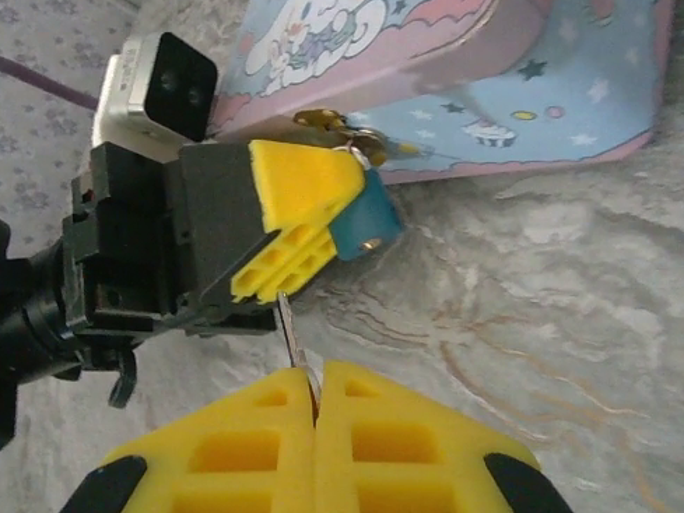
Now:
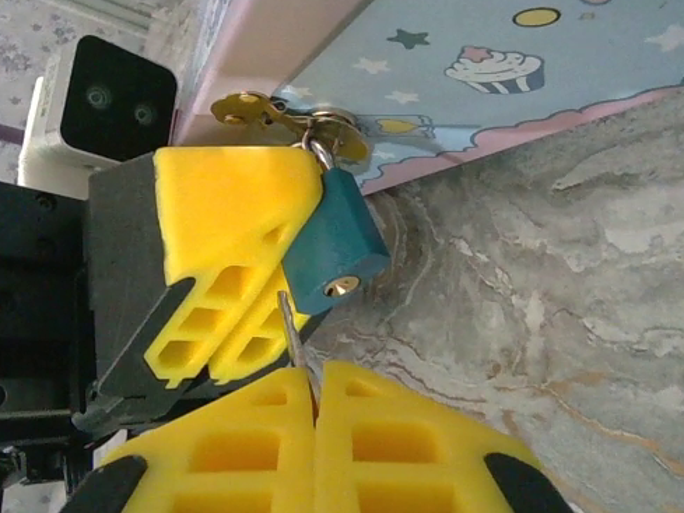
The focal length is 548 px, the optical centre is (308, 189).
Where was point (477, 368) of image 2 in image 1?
[426, 314]
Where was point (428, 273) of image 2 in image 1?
[397, 248]
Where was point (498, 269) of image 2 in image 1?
[450, 248]
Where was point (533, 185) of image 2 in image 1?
[482, 194]
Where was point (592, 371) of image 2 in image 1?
[503, 315]
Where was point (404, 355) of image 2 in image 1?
[371, 305]
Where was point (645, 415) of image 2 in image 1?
[531, 341]
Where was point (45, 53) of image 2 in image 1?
[34, 11]
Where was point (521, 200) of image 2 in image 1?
[472, 203]
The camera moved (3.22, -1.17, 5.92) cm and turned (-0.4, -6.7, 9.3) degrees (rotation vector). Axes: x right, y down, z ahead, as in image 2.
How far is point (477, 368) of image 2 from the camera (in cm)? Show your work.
Match in image 1: (426, 314)
Lens distortion: small
Without the rotation = (426, 314) rotated by (0.4, 6.7, -9.3) degrees = (514, 288)
Shift in y = 288 - 368 = -80 px
Pixels from centre = 288 - 189 = 99 px
Depth = (focal length * move down - pixels from centre * move ahead) / shift = (548 * (-1.17) - 99 * 5.92) / (-80) = (-641.16 - 586.08) / (-80) = -1227.24 / (-80) = 15.3 cm
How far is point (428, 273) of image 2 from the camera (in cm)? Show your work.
Match in image 1: (397, 248)
Lens distortion: small
Without the rotation = (397, 248) rotated by (0.4, 6.7, -9.3) degrees = (472, 225)
Shift in y = 225 - 273 = -48 px
Pixels from centre = 225 - 189 = 36 px
Depth = (focal length * move down - pixels from centre * move ahead) / shift = (548 * (-1.17) - 36 * 5.92) / (-48) = (-641.16 - 213.12) / (-48) = -854.28 / (-48) = 17.8 cm
